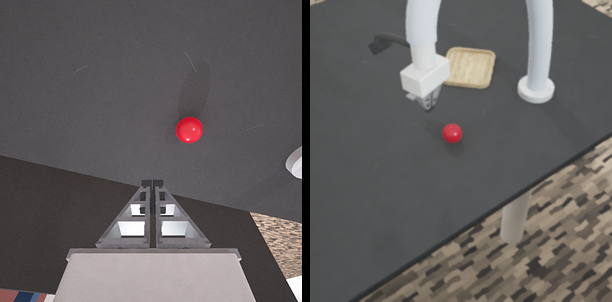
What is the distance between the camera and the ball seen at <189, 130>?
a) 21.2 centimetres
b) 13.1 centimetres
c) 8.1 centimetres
a
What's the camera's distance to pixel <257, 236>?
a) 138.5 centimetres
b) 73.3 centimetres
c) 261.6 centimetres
b
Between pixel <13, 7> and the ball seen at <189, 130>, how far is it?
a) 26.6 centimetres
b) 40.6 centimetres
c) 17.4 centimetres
a
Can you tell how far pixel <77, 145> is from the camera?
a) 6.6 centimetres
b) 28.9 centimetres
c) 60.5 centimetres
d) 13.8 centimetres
b
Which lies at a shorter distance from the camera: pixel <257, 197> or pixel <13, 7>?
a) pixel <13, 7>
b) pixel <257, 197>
a
